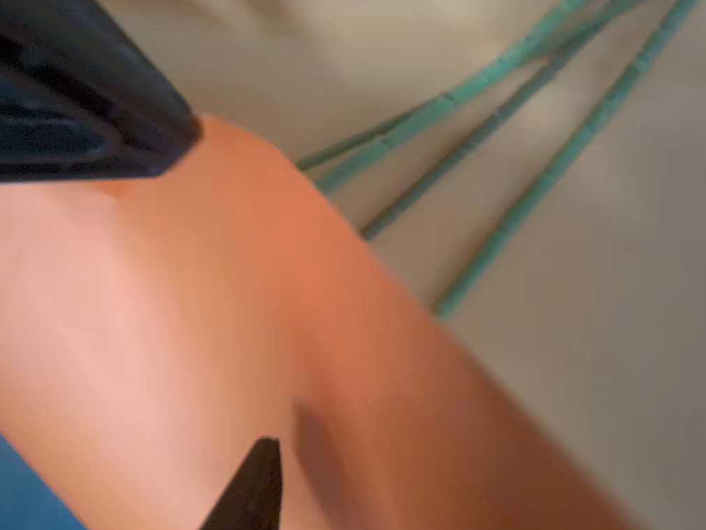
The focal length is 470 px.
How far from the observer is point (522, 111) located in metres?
0.143

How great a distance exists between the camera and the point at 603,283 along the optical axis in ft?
0.494

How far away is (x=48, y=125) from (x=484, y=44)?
119 mm

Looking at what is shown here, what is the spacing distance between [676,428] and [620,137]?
8.9 centimetres

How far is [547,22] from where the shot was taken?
140mm

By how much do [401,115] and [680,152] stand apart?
91mm

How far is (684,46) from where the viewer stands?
5.66 inches

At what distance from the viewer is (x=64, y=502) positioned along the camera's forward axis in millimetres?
143

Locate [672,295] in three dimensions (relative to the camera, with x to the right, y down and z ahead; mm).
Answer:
(103, 8, 153)

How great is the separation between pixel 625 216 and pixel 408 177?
71 mm

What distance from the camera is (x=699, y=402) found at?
157mm

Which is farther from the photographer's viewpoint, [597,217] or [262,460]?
[597,217]

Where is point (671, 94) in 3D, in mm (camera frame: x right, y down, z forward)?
(103, -52, 145)

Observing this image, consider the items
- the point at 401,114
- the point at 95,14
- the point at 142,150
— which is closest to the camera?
the point at 95,14

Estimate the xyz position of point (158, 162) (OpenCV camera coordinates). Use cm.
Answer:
(-4.0, -2.0, 9.5)

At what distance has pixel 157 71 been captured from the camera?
82 mm

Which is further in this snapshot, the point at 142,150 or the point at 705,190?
the point at 705,190

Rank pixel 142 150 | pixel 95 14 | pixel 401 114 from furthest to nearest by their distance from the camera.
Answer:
pixel 401 114
pixel 142 150
pixel 95 14

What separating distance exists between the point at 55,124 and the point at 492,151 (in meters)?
0.116

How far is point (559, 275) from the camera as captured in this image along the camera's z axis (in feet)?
0.490

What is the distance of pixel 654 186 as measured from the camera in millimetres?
148

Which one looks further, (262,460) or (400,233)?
(400,233)
